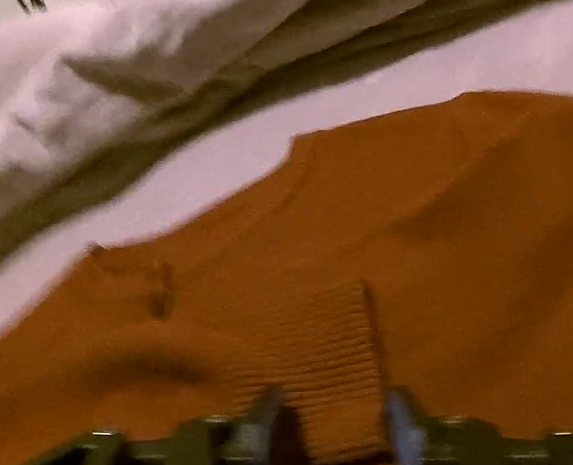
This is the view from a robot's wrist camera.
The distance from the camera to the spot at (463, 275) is 16.8 cm.
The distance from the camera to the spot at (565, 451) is 7.3 cm.
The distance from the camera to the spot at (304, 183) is 28.3 cm.
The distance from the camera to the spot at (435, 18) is 37.9 cm.
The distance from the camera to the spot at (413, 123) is 26.5 cm.
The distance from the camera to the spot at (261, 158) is 36.8 cm.
